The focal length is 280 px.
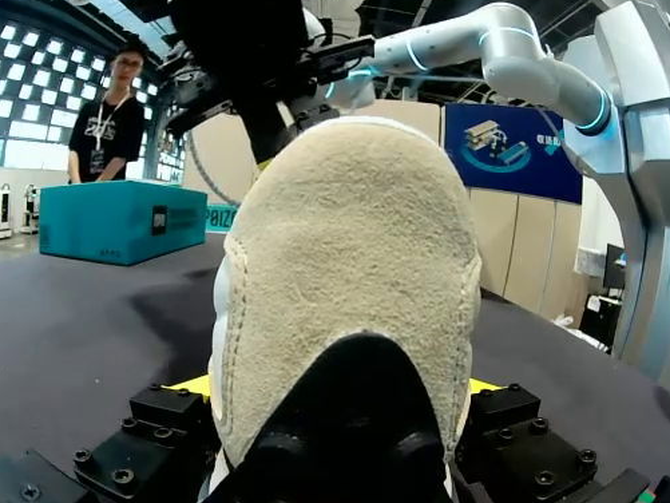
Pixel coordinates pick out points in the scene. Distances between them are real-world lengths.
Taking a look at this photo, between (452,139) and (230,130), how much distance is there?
6.391ft

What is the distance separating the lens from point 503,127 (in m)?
1.581

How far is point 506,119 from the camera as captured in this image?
1.562 metres

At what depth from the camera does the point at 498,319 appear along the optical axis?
31.4 cm

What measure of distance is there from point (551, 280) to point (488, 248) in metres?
0.776

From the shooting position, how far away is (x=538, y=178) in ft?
4.889

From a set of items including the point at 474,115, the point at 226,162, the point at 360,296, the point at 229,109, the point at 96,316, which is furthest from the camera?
the point at 226,162

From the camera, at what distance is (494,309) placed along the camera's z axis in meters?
0.352

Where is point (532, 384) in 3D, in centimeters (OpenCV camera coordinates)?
(15.0, 9.9, 15.8)

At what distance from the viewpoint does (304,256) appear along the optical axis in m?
0.060

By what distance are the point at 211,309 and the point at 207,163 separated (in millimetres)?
2592

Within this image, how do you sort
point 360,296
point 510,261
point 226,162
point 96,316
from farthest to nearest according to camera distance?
point 226,162 > point 510,261 > point 96,316 > point 360,296

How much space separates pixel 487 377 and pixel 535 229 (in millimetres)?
2530

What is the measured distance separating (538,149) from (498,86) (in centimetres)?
160.0

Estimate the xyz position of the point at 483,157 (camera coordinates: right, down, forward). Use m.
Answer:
(1.021, -0.663, 1.690)

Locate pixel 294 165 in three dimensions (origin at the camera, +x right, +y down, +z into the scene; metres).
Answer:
(-0.009, -0.020, 0.063)

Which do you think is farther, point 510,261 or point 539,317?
point 510,261

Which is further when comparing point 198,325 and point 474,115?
point 474,115

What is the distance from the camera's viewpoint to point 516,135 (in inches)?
60.47

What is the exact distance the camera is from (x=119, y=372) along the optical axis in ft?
0.414

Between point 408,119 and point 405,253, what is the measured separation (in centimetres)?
231.6

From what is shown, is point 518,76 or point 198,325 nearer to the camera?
point 198,325

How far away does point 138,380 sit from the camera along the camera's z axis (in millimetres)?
126
